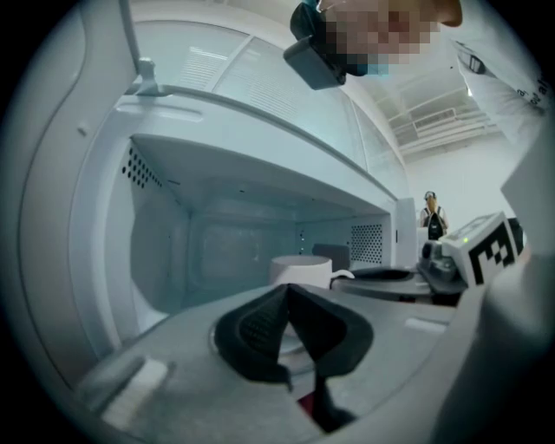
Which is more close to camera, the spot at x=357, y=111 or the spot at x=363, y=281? spot at x=363, y=281
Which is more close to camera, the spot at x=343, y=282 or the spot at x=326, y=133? spot at x=343, y=282
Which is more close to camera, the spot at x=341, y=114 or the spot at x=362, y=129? spot at x=341, y=114
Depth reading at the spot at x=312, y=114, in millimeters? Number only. 674
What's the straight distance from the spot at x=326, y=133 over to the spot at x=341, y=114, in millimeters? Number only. 461
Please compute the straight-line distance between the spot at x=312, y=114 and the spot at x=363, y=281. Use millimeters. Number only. 937
